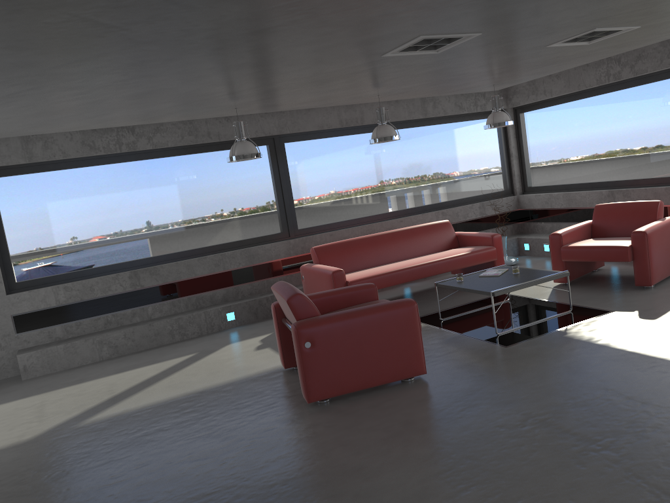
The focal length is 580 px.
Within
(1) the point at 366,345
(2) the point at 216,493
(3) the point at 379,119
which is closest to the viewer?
(2) the point at 216,493

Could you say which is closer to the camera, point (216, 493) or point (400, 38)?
point (216, 493)

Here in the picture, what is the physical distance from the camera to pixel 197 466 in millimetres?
3831

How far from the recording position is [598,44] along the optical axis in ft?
18.9

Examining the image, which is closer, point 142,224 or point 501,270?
point 501,270

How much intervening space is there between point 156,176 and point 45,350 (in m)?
2.52

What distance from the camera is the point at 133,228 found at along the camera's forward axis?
754 cm

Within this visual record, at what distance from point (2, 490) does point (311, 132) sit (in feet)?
19.5

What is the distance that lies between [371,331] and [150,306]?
399cm

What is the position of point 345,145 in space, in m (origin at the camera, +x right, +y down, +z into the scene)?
(0.15, -1.61, 8.78)

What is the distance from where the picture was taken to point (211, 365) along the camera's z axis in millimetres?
6088

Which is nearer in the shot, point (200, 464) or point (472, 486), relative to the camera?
point (472, 486)

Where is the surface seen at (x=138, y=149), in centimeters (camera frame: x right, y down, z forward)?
(-250, -129, 738)

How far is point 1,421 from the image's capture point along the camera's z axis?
17.5 ft

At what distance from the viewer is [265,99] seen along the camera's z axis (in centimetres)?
599

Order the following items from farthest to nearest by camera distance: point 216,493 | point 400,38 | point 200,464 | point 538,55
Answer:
point 538,55, point 400,38, point 200,464, point 216,493

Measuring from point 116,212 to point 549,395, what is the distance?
567 cm

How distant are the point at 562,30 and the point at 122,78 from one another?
11.5ft

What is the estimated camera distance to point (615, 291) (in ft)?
21.6

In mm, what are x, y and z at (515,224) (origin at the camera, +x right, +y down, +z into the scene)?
(3135, -472, 10092)

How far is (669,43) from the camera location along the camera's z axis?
722 centimetres

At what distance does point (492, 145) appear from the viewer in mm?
9981

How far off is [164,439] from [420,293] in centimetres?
450
